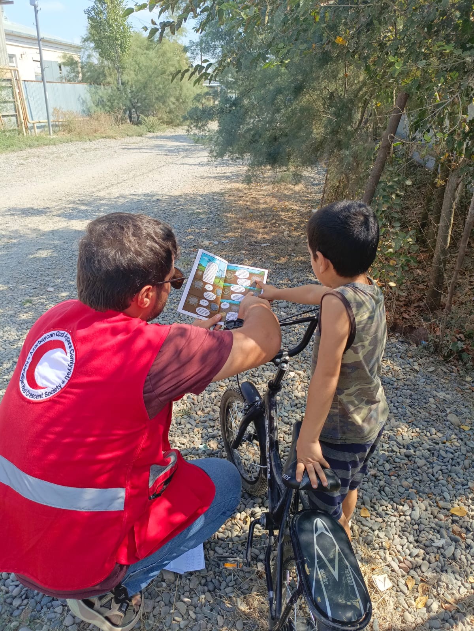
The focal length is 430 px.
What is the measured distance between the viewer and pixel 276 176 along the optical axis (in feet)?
23.4

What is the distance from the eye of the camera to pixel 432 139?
3.59 meters

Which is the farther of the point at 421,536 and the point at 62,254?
the point at 62,254

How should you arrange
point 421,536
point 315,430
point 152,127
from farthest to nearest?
point 152,127, point 421,536, point 315,430

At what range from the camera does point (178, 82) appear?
78.3 feet

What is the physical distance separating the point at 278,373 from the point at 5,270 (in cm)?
524

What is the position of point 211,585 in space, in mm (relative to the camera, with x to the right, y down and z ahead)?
(-128, 1381, 2172)

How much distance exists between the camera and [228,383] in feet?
12.3

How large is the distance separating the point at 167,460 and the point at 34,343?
0.70 m

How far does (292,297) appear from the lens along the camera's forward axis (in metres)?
2.13

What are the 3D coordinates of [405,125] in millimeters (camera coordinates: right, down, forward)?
(1810, -2050, 4582)

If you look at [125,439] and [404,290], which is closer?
[125,439]

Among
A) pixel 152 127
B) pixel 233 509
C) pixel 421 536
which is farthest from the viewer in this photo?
pixel 152 127

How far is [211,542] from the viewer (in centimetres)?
241

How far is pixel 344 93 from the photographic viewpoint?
213 inches

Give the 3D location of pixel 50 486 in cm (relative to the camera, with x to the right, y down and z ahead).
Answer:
(-61, 56, 140)

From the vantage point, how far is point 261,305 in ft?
5.83

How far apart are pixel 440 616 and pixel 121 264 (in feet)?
7.33

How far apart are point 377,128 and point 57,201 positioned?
267 inches

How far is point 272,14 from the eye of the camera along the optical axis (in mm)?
3361

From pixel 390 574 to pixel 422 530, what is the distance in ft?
1.28

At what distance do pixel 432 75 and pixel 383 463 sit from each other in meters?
3.00

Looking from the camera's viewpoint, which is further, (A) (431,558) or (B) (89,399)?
(A) (431,558)
